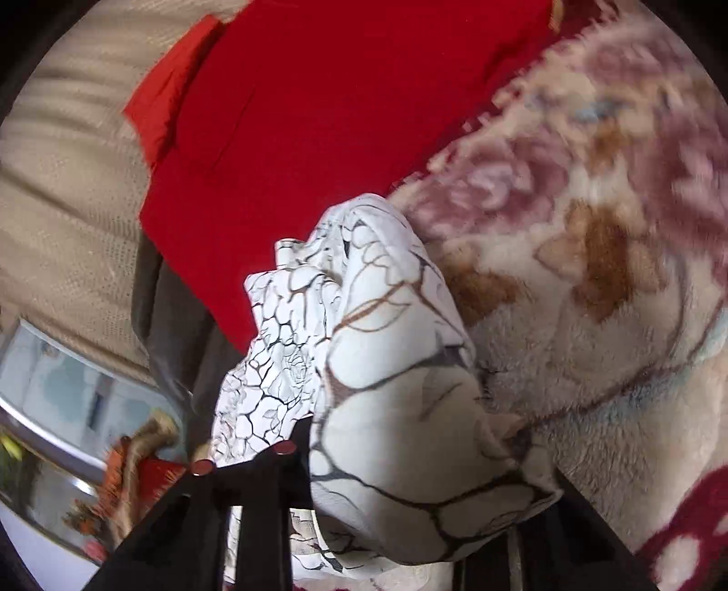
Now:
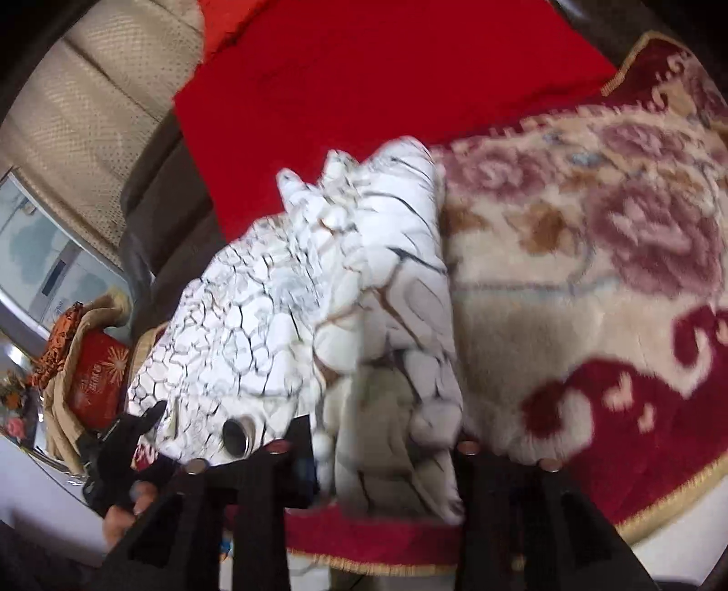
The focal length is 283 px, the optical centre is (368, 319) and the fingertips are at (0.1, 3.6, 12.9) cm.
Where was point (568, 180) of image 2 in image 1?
[592, 151]
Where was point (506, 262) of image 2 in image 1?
[563, 352]
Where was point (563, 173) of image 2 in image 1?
[580, 144]
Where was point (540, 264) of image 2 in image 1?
[619, 335]
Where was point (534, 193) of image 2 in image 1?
[558, 192]
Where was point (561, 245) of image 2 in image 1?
[636, 278]
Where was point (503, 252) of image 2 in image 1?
[554, 332]
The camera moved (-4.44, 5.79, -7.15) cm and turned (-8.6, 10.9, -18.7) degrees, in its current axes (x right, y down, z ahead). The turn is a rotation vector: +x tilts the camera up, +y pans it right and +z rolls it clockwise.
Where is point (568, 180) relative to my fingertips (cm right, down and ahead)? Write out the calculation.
In image 1: (592, 151)
Lens distortion: too large to triangulate
Depth by eye ≈ 19.0 cm
Right of the camera ≈ 18.7 cm
Down from the camera ≈ -13.1 cm
Offset = (right, down, depth) - fingertips = (18.7, -13.1, 19.0) - (0.1, 3.6, 12.9) = (18.6, -16.7, 6.1) cm
Would the fingertips close on that exact spot? no
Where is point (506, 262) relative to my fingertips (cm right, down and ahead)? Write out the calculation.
In image 1: (563, 352)
Lens distortion: too large to triangulate
Depth by eye ≈ 17.7 cm
Right of the camera ≈ 9.5 cm
Down from the camera ≈ -4.0 cm
Offset = (right, down, depth) - fingertips = (9.5, -4.0, 17.7) - (0.1, 3.6, 12.9) = (9.4, -7.6, 4.8) cm
Would the fingertips close on that exact spot? no
